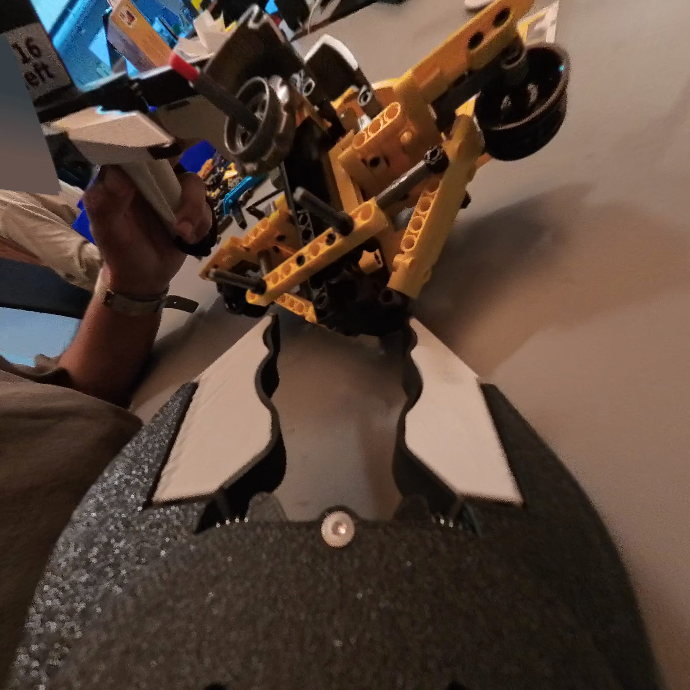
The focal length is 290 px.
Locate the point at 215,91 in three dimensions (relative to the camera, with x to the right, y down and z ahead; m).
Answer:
(-0.048, -0.093, 0.107)

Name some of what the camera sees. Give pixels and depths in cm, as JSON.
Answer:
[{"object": "black tyre", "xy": [523, 104], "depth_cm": 10.7}, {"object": "model", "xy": [373, 224], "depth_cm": 10.6}]

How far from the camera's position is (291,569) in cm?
4.7

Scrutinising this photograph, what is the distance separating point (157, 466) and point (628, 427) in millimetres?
145

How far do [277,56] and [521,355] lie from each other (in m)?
0.161

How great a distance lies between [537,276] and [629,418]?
0.225 feet

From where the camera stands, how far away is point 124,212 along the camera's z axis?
20.7 cm

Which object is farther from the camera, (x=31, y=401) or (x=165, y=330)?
(x=165, y=330)

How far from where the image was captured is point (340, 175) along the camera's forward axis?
0.129 meters

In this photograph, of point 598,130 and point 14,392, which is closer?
point 598,130

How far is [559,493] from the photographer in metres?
0.062

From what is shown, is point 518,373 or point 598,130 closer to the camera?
point 518,373

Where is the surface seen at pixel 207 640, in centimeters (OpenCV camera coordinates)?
(-1.9, 4.1, 4.0)

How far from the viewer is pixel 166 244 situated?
26.3 cm

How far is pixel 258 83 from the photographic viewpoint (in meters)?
0.110

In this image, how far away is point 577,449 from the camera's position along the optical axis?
10.6 centimetres

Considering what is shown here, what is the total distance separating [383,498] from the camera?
138 mm

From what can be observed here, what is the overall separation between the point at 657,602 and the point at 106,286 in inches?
15.16
